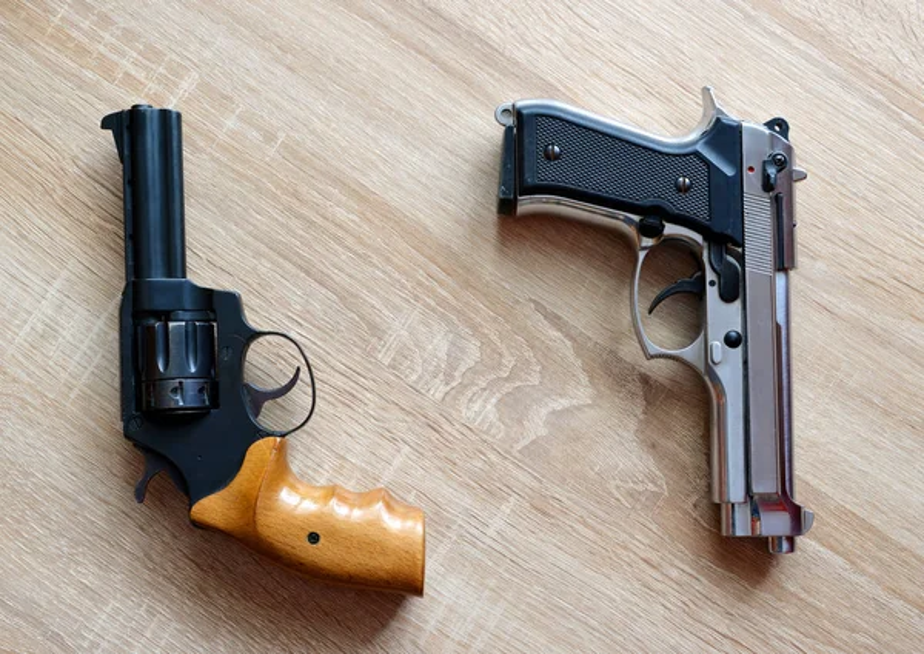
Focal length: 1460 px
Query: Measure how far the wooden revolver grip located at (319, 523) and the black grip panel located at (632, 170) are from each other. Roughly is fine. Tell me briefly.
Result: I'd say 21cm.
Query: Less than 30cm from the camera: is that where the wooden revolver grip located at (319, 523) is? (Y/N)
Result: N
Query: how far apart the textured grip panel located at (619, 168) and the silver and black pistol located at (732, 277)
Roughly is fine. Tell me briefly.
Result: Straight line: 8cm.
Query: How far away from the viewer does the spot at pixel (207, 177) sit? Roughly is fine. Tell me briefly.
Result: That's 69cm.
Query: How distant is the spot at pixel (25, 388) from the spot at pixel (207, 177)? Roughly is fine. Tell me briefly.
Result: Roughly 13cm.
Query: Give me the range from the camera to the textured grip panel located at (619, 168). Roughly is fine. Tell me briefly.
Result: It's about 67cm away.
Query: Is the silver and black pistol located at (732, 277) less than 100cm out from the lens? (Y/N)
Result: Y
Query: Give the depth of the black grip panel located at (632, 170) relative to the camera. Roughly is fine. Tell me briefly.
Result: About 67cm from the camera.
